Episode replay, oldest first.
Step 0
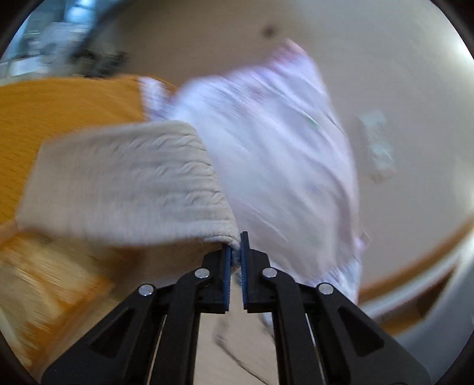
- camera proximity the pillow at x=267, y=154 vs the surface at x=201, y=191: surface at x=201, y=191
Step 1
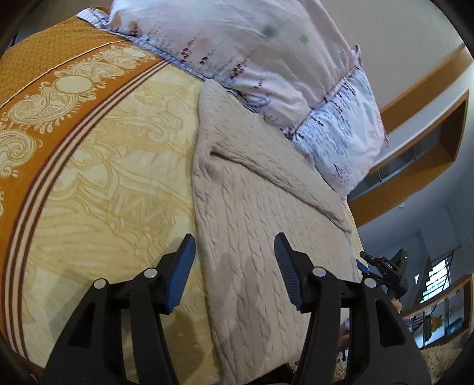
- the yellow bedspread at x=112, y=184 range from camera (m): 0.103
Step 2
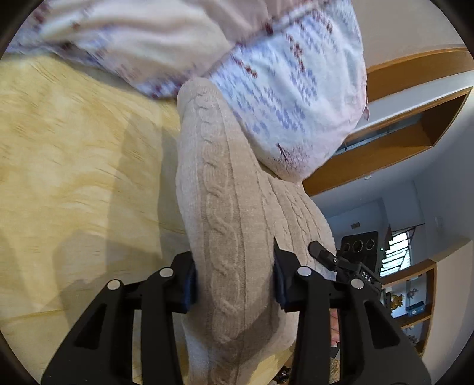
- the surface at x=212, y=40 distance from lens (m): 0.156
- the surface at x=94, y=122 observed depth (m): 0.114
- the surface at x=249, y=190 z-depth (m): 0.098
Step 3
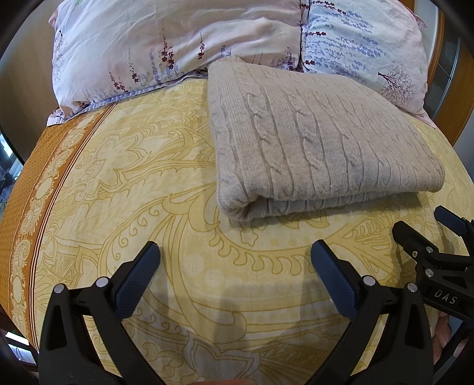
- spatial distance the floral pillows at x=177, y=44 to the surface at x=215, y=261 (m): 0.306
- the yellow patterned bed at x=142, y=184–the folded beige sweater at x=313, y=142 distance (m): 0.140
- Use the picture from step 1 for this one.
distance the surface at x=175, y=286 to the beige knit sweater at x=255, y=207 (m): 0.133
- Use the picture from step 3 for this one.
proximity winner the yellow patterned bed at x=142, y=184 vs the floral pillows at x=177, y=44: yellow patterned bed
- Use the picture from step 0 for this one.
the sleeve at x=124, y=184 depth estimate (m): 0.120
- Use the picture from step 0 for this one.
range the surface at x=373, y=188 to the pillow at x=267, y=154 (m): 0.383
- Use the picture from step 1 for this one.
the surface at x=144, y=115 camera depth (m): 0.153
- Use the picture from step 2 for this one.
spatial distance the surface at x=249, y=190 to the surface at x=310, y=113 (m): 0.251
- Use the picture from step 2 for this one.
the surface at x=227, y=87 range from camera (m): 0.210
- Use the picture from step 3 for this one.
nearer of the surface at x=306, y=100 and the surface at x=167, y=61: surface at x=306, y=100
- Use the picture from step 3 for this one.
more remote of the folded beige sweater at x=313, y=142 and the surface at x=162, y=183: surface at x=162, y=183
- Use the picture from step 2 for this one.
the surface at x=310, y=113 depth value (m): 0.272
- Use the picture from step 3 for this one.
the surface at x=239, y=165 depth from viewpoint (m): 0.099
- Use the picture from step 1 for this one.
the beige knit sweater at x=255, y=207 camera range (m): 0.194
